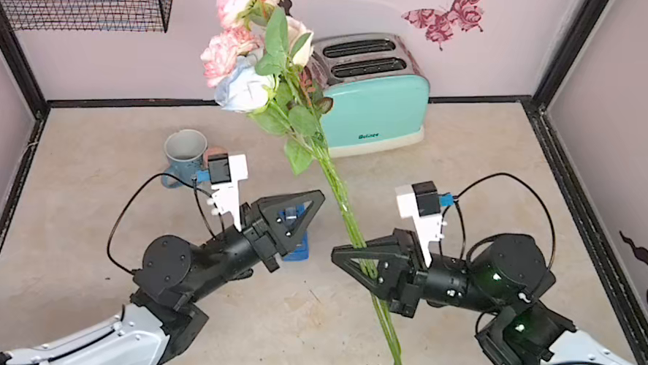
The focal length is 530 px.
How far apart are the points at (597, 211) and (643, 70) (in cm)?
34.2
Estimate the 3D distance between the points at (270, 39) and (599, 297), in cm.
79.9
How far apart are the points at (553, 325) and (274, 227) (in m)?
0.330
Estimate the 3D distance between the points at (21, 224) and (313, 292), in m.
0.574
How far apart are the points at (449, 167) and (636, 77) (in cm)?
36.6
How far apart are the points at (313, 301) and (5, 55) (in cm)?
80.3
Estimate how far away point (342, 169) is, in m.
1.105
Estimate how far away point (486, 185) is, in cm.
58.9
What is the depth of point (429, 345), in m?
0.880
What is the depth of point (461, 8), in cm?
111.4
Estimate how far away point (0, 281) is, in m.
0.961
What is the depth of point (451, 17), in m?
1.133
